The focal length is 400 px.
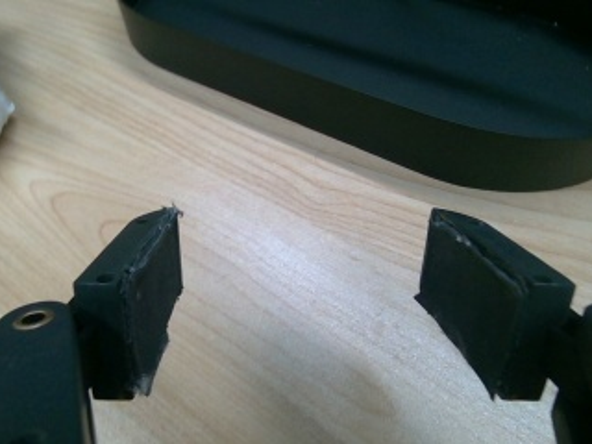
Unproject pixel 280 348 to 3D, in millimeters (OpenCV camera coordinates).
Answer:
(-5, 41, 130)

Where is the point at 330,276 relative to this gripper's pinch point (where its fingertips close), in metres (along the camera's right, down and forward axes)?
(0.011, 0.013, 0.034)

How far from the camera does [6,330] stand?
0.059 m

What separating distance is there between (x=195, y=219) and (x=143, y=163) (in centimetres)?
4.2

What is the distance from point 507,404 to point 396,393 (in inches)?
1.27

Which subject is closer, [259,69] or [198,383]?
[198,383]

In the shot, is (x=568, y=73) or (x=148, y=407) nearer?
(x=148, y=407)

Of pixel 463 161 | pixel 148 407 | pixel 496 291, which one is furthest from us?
pixel 463 161

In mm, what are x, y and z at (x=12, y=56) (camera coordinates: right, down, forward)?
(-171, -100, 229)

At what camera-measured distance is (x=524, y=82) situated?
0.689 feet

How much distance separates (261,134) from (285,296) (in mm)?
84

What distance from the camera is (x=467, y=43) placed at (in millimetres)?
230

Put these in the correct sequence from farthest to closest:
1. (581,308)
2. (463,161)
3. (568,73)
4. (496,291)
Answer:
1. (568,73)
2. (463,161)
3. (581,308)
4. (496,291)

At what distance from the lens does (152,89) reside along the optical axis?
0.209 m

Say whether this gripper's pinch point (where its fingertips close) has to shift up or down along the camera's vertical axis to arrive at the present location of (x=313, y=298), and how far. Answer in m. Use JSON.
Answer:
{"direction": "down", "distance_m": 0.020}

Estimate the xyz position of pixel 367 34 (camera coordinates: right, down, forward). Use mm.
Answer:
(41, -109, 236)

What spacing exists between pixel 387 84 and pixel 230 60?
0.081 m

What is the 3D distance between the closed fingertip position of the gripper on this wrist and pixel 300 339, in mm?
38

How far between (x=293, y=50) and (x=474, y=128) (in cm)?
11.9

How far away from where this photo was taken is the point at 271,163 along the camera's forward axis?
0.586 ft

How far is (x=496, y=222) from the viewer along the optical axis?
0.162m

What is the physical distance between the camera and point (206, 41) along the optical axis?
7.31 inches

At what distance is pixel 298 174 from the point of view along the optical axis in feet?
0.573

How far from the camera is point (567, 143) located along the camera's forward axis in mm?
148

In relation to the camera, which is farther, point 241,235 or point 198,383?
point 241,235

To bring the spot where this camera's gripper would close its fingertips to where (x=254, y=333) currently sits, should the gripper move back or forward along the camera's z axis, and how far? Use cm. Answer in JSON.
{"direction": "forward", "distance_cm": 2.0}

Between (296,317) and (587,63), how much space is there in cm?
20.8
